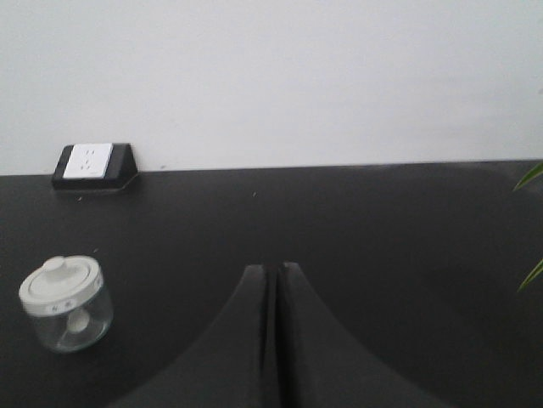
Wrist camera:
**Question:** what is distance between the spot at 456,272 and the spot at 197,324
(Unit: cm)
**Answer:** 33.3 cm.

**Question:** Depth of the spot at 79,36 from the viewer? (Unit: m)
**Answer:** 0.808 m.

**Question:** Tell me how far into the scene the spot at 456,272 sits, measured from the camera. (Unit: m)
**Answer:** 0.541 m.

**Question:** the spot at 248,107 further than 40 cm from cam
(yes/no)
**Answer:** Yes.

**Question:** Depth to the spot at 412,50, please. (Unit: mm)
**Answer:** 765 mm.

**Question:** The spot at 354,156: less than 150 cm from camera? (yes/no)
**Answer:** Yes.

